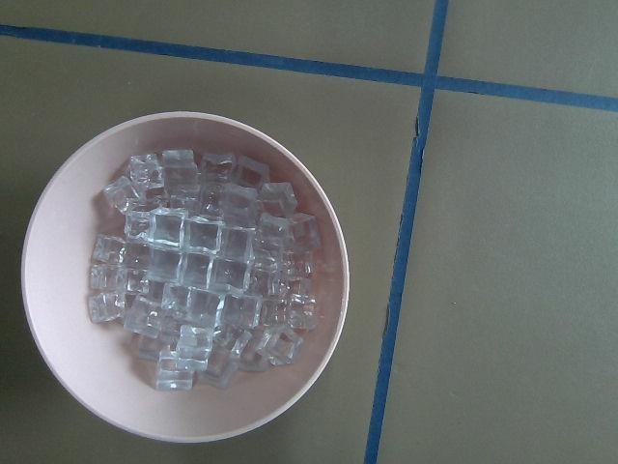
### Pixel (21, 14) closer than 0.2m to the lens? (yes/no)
No.

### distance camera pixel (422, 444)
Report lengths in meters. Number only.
0.363

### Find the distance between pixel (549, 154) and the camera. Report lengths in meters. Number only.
0.346

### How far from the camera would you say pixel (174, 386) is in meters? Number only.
0.317

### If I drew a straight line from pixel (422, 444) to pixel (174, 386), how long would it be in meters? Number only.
0.203

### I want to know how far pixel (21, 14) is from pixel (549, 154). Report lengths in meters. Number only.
0.442

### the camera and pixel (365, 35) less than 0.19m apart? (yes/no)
No.

